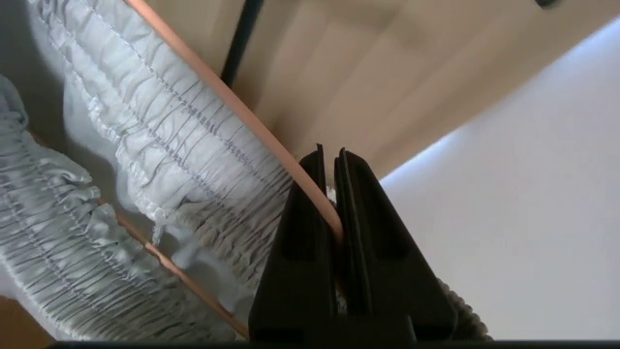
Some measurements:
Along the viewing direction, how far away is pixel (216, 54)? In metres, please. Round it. roughly 0.71 m
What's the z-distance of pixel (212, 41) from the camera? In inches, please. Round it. roughly 26 in
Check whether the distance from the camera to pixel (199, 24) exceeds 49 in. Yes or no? no
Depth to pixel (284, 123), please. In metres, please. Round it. roughly 0.98 m
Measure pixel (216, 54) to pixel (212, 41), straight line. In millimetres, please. roughly 38 mm
